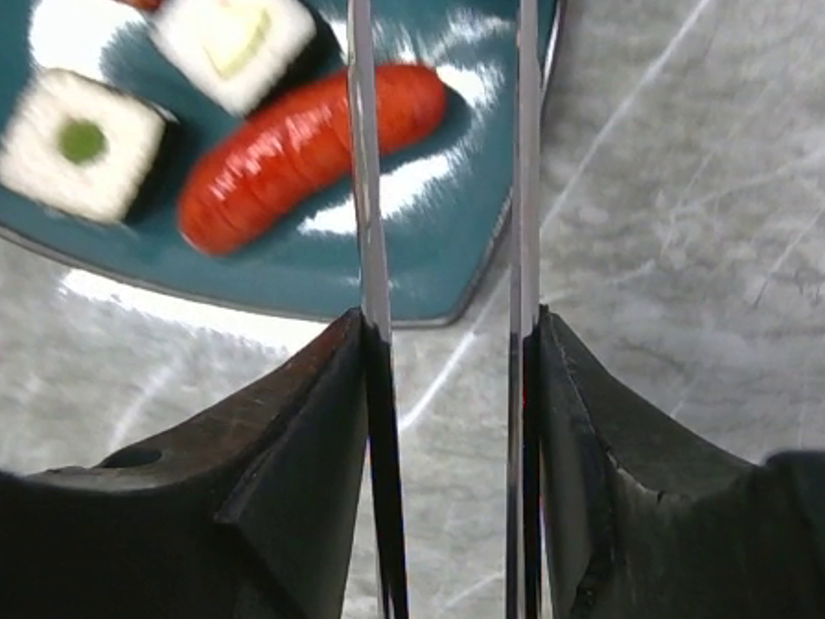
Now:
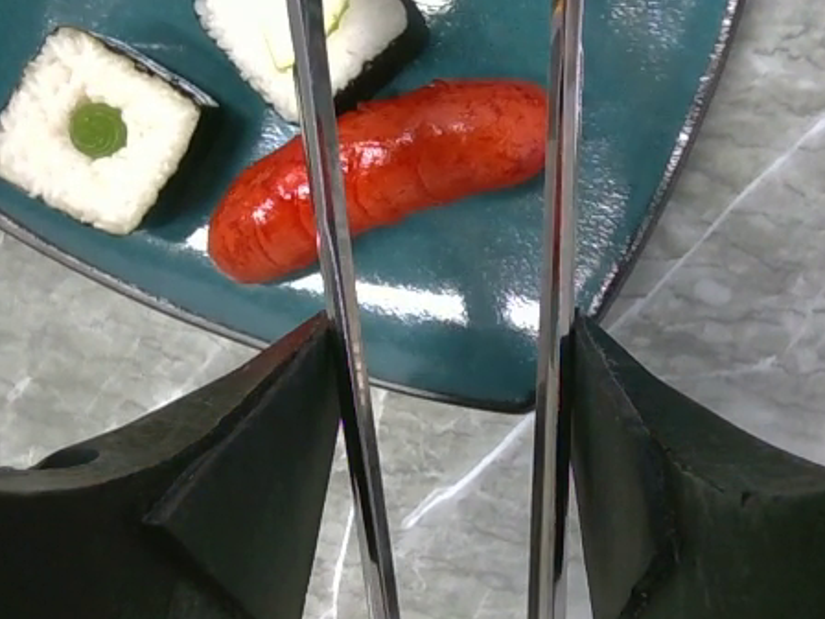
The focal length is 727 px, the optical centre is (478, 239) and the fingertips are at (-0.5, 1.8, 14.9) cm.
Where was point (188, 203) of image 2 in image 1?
[163, 194]
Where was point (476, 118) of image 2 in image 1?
[377, 92]
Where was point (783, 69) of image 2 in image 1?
[616, 31]
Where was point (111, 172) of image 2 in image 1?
[95, 173]
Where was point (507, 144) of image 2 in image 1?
[403, 107]
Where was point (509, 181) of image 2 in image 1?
[411, 136]
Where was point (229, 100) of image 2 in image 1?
[185, 112]
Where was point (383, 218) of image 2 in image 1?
[316, 179]
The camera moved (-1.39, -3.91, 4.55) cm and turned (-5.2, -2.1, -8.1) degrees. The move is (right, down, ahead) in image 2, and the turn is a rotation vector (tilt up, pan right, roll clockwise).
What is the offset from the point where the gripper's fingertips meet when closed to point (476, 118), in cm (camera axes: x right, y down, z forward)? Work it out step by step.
Same point in image 1: (377, 92)
Lens distortion: small
With the camera's turn undone = (377, 92) rotated by (5.2, 2.1, 8.1) degrees = (429, 12)
Parallax in y = 12 - 118 = -106 px
Pixels from centre = 12 - 239 = -227 px
Depth = (focal length * move down - pixels from centre * move ahead) / parallax = (727 * (-3.91) - (-227) * 4.55) / (-106) = (-2842.57 - (-1032.85)) / (-106) = -1809.72 / (-106) = 17.1 cm
Right of the camera = (x - centre x) * depth / focal length = (476 - 478) * 17.1 / 727 = 0.0 cm
Down from the camera = (y - centre y) * depth / focal length = (118 - 239) * 17.1 / 727 = -2.8 cm
From the fingertips = (right, down, depth) - fingertips = (0.0, -2.8, 17.1) - (-0.5, 1.8, 14.9) = (0.5, -4.6, 2.2) cm
Would closing now pinch that exact spot? no
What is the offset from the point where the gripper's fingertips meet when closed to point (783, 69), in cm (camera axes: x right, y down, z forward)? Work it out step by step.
Same point in image 1: (616, 31)
Lens distortion: small
With the camera's turn undone = (616, 31) rotated by (5.2, 2.1, 8.1) degrees = (682, -20)
Parallax in x = 682 - 783 = -101 px
Pixels from centre = 682 - 478 = 204 px
Depth = (focal length * move right - pixels from centre * move ahead) / parallax = (727 * (-1.39) - 204 * 4.55) / (-101) = (-1010.53 - 928.2) / (-101) = -1938.73 / (-101) = 19.2 cm
Right of the camera = (x - centre x) * depth / focal length = (783 - 478) * 19.2 / 727 = 8.1 cm
Down from the camera = (y - centre y) * depth / focal length = (69 - 239) * 19.2 / 727 = -4.5 cm
From the fingertips = (right, down, depth) - fingertips = (8.1, -4.5, 19.2) - (-0.5, 1.8, 14.9) = (8.6, -6.3, 4.3) cm
Would closing now pinch that exact spot? no
